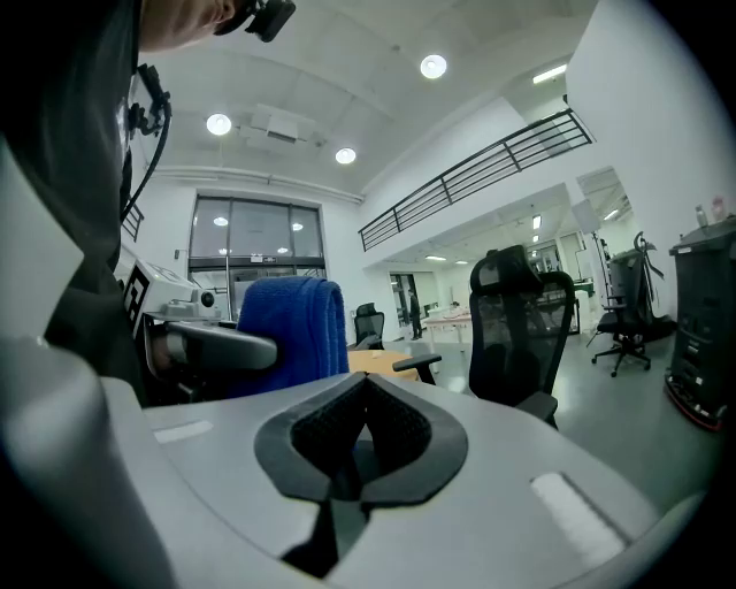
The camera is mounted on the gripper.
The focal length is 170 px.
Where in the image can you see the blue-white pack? I don't see any blue-white pack in this image.
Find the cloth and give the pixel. (290,333)
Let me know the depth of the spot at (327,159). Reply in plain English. The estimated depth of the spot at (327,159) from the camera is 409 cm.
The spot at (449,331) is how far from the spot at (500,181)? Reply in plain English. A string stretched from the spot at (500,181) to the spot at (449,331) would measure 371 cm.
